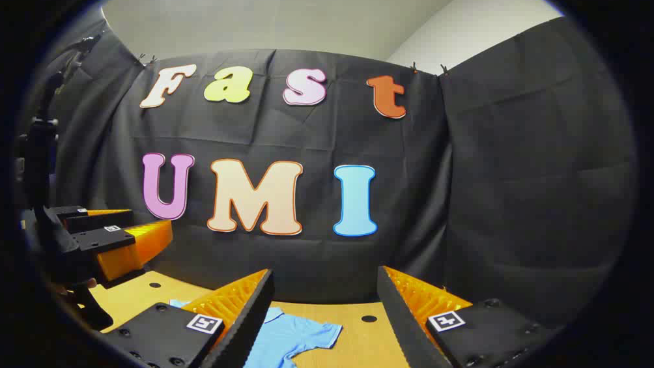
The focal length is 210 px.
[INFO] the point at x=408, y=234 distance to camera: 31.3 inches
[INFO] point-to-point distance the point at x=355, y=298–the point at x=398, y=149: 29.2 inches
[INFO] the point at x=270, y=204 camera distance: 29.0 inches
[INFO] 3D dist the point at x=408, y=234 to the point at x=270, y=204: 22.3 inches
